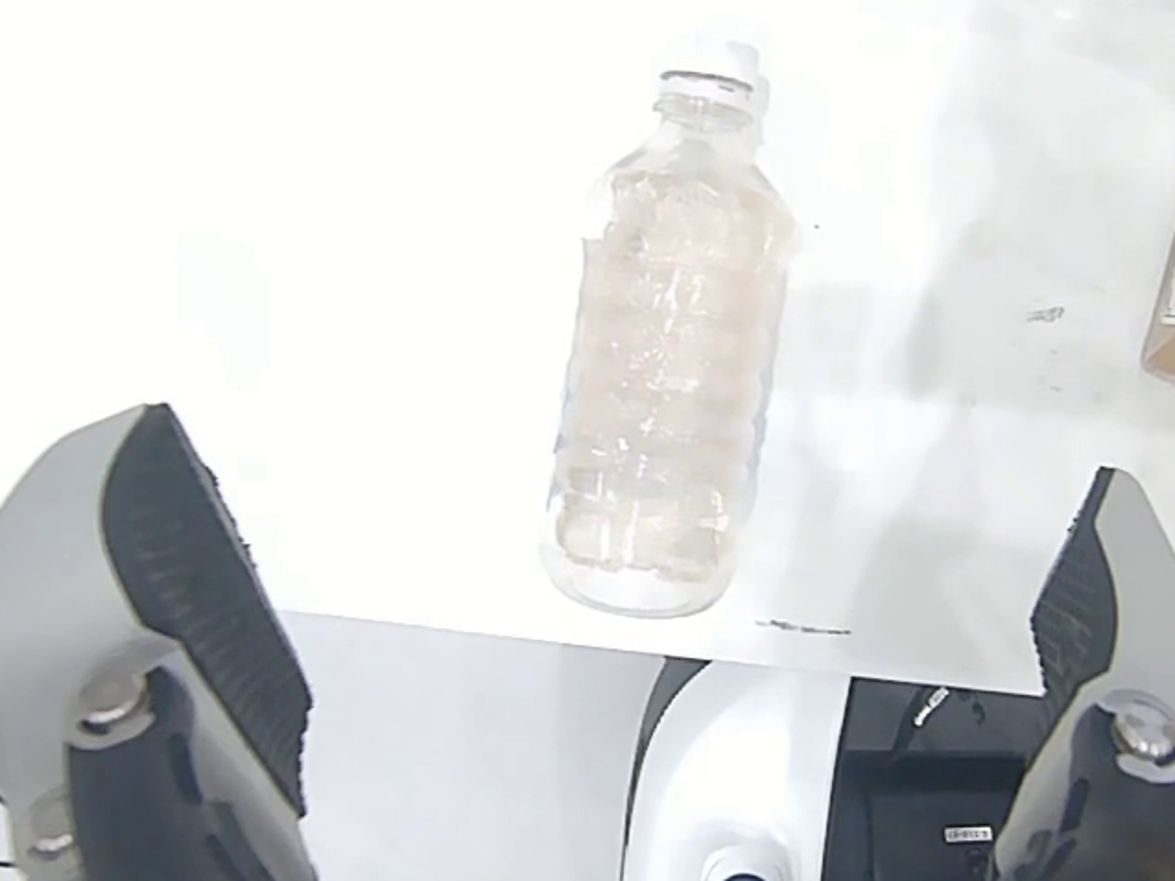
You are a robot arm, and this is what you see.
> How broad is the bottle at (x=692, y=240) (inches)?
approx. 2.5 inches
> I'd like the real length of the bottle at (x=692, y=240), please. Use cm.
approx. 19.9 centimetres
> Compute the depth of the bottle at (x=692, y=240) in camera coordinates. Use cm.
approx. 26.3 centimetres
